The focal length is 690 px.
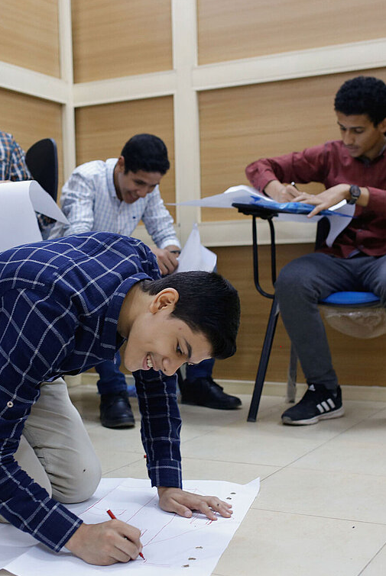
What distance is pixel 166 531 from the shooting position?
130 cm

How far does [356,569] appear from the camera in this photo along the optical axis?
1146mm

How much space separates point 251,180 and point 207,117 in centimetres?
56

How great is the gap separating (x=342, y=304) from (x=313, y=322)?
11 cm

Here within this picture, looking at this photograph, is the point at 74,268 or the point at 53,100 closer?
the point at 74,268

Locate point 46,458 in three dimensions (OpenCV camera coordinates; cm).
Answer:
(-33, 38, 155)

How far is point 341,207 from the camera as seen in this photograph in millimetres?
2389

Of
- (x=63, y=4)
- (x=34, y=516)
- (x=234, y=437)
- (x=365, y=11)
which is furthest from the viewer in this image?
(x=63, y=4)

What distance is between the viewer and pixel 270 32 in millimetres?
2940

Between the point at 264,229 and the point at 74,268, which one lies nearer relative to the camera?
the point at 74,268

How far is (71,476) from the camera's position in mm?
1493

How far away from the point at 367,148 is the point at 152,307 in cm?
163

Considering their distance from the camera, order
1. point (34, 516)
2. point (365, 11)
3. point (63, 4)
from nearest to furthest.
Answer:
1. point (34, 516)
2. point (365, 11)
3. point (63, 4)

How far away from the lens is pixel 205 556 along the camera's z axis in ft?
3.92

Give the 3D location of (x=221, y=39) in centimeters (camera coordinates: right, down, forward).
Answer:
(13, -110, 304)

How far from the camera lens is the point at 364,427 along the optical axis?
2295 mm

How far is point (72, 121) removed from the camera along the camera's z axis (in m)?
3.35

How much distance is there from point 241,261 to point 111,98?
102cm

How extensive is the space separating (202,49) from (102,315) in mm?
2230

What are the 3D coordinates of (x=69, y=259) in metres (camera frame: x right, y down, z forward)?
(-0.21, -0.05, 1.18)

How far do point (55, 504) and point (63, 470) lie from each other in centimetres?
40

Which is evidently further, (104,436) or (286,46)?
(286,46)

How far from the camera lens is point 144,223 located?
2949 millimetres
